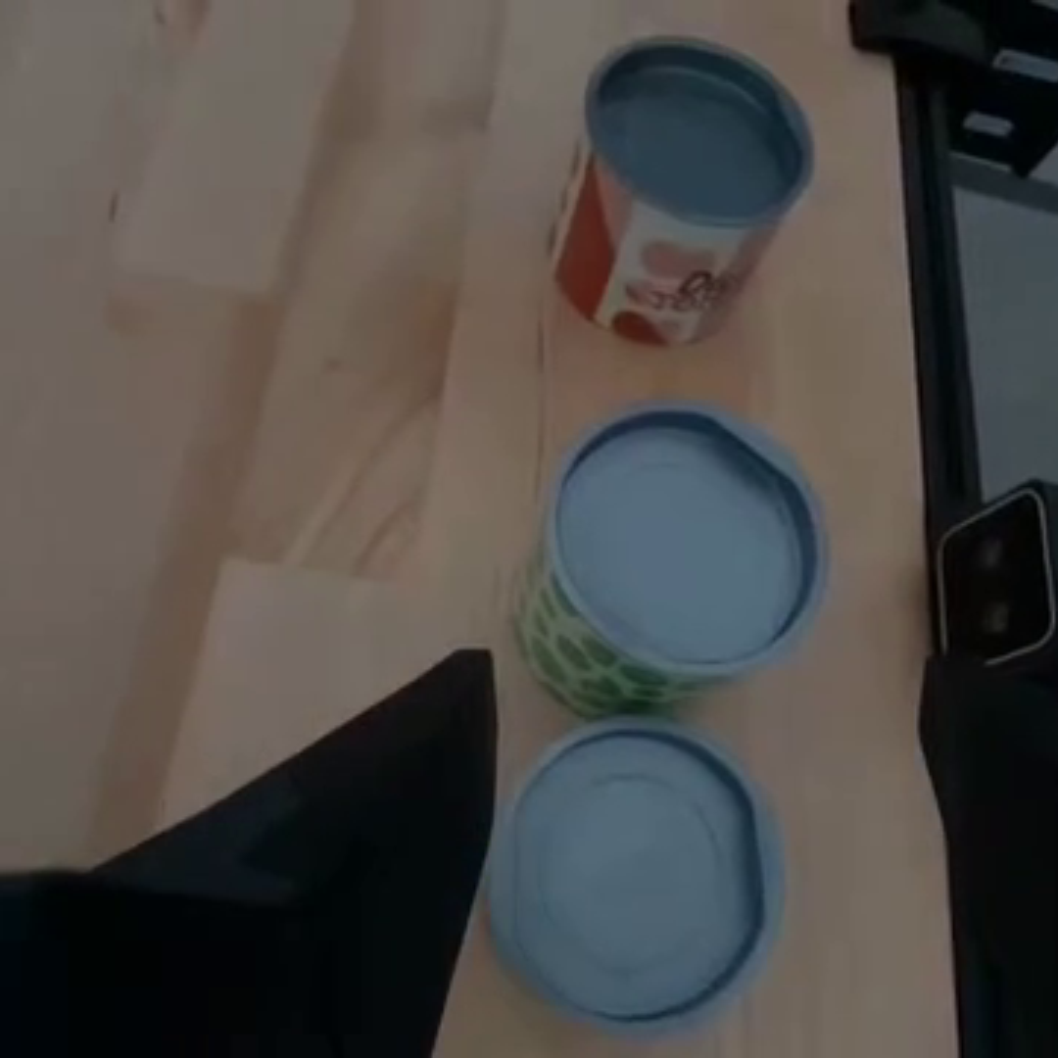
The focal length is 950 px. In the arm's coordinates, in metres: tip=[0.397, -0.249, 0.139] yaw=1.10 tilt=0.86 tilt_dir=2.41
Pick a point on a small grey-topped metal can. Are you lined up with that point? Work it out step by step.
Small grey-topped metal can: pixel (674, 583)
Going straight down, the gripper lands at: (544, 849)
Error right in the picture: about 0.022 m
Error up in the picture: about 0.052 m
Picture right, in the arm's axes = (cos(yaw), sin(yaw)) = (cos(1.10), sin(1.10)) = (0.454, 0.891)
Picture up, in the arm's axes = (-sin(yaw), cos(yaw)) = (-0.891, 0.454)
Move = error right * picture right + error up * picture up = 0.022 * (0.454, 0.891) + 0.052 * (-0.891, 0.454) = (-0.036, 0.043) m
Target = tip + move = (0.397, -0.249) + (-0.036, 0.043) = (0.361, -0.206) m
Length of the move = sqrt((-0.036)^2 + 0.043^2) = 0.056 m
Lined up (within 0.02 m)? 0.056 >= 0.02, so no
